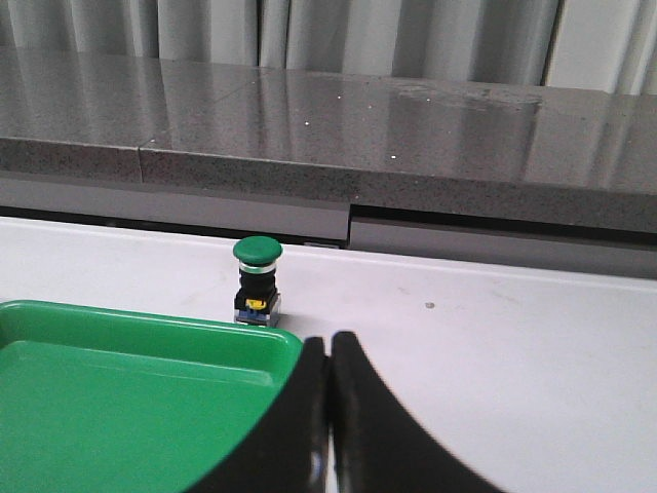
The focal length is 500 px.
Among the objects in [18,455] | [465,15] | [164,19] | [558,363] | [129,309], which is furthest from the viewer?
[164,19]

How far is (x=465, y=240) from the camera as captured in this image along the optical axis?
542 millimetres

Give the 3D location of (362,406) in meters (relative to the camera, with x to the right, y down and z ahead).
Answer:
(0.006, 0.028, 0.082)

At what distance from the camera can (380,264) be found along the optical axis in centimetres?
53.1

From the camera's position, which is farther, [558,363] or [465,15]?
[465,15]

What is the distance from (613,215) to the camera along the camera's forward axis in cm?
49.6

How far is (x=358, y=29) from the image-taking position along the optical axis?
3.039 feet

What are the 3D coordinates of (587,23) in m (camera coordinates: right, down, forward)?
(0.471, -0.379, 0.915)

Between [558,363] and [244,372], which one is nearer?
[244,372]

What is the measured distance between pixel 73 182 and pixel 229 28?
55.5 centimetres

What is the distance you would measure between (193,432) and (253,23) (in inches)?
33.48

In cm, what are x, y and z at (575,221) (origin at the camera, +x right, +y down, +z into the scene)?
(24.7, -1.3, 50.3)

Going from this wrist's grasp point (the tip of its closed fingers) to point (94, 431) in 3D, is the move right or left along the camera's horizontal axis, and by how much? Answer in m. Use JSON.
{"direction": "left", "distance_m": 0.147}

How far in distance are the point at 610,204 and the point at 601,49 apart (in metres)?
0.59

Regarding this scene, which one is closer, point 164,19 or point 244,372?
point 244,372

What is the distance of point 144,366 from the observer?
374mm

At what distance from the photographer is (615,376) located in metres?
0.40

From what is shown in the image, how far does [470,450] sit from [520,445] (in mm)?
35

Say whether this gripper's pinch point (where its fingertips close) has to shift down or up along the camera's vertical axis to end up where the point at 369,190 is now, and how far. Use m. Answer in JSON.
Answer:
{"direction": "up", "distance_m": 0.077}

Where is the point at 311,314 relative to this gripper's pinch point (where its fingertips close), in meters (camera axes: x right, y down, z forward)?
(-0.015, 0.039, 0.329)

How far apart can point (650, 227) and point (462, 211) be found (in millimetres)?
179

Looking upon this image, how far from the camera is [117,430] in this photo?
0.32 metres

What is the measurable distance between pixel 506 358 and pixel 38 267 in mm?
439

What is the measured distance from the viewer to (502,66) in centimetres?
97.9

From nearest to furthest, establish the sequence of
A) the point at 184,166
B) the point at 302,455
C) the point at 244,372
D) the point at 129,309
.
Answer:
the point at 302,455 → the point at 244,372 → the point at 129,309 → the point at 184,166

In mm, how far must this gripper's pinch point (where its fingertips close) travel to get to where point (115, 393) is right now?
285

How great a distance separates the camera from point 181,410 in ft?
1.11
